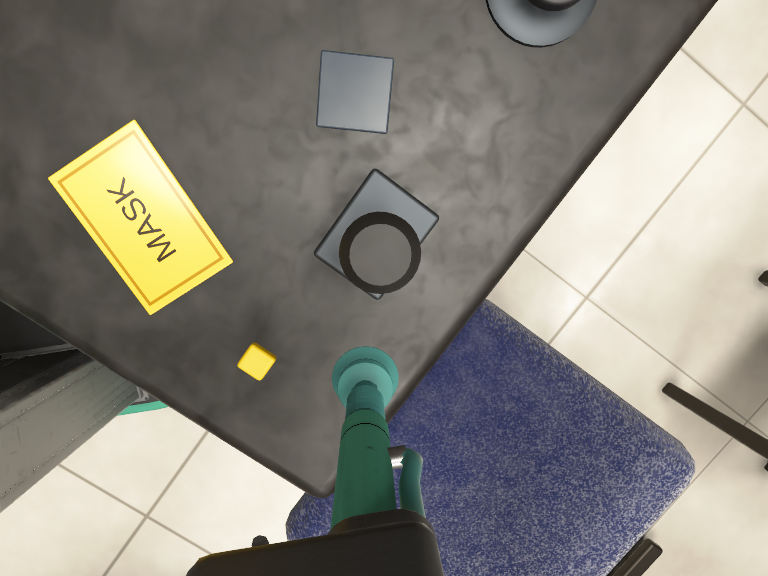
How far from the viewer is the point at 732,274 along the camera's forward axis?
1.205 meters

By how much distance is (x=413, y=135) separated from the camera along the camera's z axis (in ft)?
1.274

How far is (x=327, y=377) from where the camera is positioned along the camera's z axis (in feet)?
1.391

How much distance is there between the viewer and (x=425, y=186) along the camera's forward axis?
0.396m

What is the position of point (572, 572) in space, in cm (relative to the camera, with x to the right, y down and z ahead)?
(29.3, 44.2, 71.3)

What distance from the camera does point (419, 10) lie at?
14.61 inches

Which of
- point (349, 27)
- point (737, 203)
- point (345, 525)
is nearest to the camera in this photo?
point (345, 525)

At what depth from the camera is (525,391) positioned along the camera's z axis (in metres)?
0.657

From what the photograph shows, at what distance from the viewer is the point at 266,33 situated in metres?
0.371

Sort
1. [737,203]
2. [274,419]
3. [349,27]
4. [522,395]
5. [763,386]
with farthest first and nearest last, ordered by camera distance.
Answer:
[763,386], [737,203], [522,395], [274,419], [349,27]

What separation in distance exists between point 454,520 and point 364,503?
65.4cm

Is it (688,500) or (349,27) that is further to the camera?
(688,500)

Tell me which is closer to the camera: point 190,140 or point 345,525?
point 345,525

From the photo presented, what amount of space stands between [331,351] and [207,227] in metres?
0.153

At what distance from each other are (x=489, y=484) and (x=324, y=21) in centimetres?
62.9

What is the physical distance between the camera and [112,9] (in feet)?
1.195

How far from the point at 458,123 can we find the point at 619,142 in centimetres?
93.9

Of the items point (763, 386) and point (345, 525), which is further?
point (763, 386)

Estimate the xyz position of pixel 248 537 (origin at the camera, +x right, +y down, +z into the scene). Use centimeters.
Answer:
(-38.4, 70.6, 129.8)

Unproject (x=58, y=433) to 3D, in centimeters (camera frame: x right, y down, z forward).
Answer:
(-49.1, 22.0, 69.3)

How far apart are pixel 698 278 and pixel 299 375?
1199 mm

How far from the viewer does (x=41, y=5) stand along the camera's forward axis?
1.188ft

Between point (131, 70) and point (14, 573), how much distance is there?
158.8 cm
